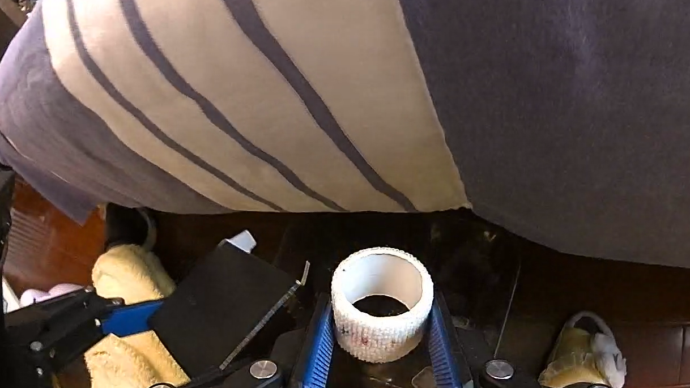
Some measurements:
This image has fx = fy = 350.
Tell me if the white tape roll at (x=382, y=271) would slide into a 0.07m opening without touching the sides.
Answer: Yes
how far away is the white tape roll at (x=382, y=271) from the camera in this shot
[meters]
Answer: Somewhere near 0.128m.
